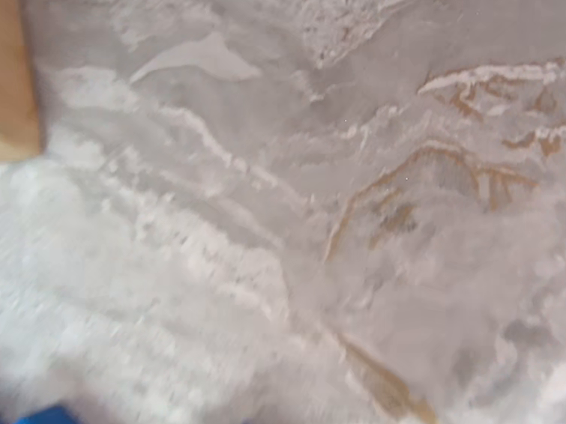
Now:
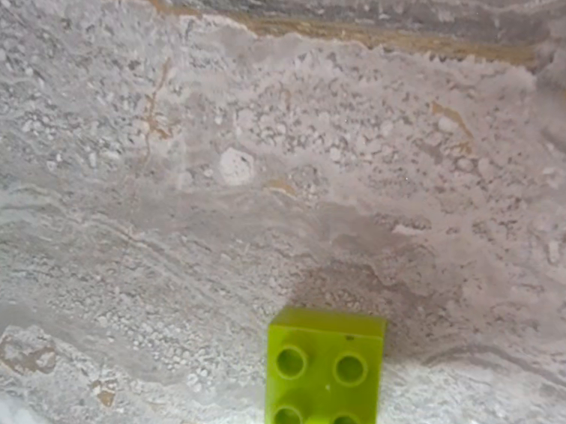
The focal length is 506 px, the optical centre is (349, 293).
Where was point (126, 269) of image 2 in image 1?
out of view
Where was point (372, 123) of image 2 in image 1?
out of view
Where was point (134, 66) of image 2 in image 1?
out of view
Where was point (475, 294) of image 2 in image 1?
out of view
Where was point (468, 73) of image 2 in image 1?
out of view
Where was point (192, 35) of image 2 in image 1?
out of view
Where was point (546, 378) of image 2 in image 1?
out of view
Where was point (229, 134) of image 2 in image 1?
out of view
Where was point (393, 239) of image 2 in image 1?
out of view
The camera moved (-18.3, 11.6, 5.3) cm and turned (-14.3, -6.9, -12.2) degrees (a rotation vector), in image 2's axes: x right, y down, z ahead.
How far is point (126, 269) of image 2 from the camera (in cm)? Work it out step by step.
Match in image 1: out of view, so can't triangulate
Depth by eye ≈ 16.0 cm
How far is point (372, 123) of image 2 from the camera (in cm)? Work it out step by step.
Match in image 1: out of view, so can't triangulate
Depth by eye ≈ 14.3 cm
